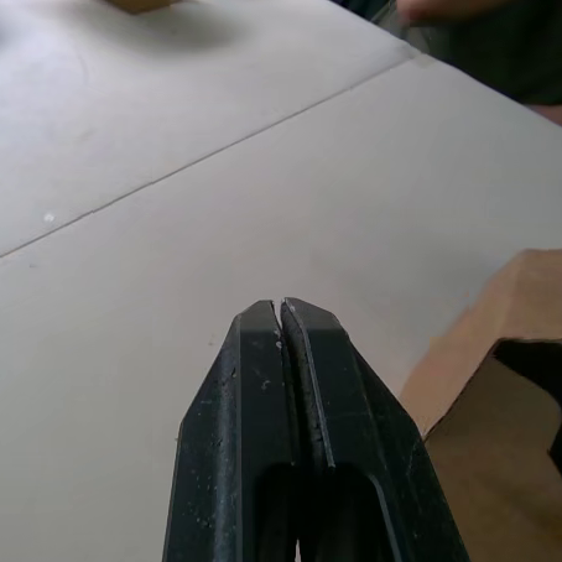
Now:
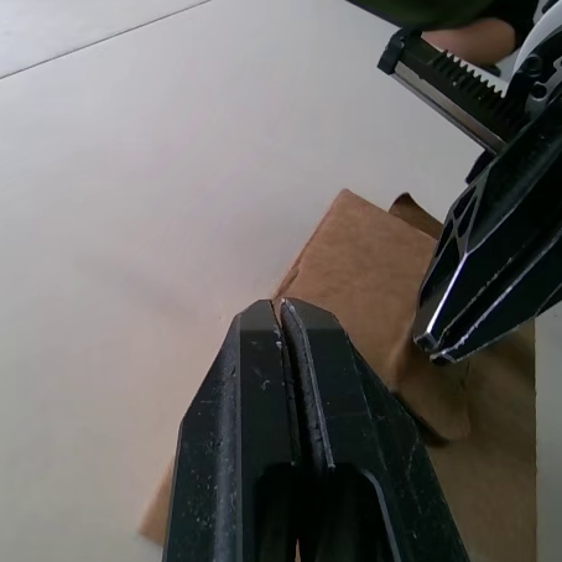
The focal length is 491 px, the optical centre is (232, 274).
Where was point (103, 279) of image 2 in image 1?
hidden
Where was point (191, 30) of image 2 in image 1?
[351, 117]
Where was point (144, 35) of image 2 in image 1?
[315, 122]
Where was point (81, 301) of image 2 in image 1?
hidden
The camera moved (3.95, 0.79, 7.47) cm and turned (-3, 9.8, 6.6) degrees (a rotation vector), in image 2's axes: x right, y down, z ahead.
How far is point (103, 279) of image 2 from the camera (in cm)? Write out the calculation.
Match in image 1: hidden, so can't triangulate
Estimated depth ≈ 17.1 cm
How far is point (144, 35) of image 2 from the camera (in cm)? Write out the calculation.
Match in image 1: (315, 122)
Lens distortion: small
With the camera's turn undone = (315, 122) rotated by (3, -9.8, -6.6) degrees = (212, 91)
Disparity in x = 212 - 144 = 68 px
Pixels from centre = 212 - 232 = -20 px
Depth = (focal length × move right - pixels from centre × move ahead) / disparity = (491 × 3.95 - (-20) × 7.47) / 68 = (1939.45 - (-149.4)) / 68 = 2088.85 / 68 = 30.7 cm
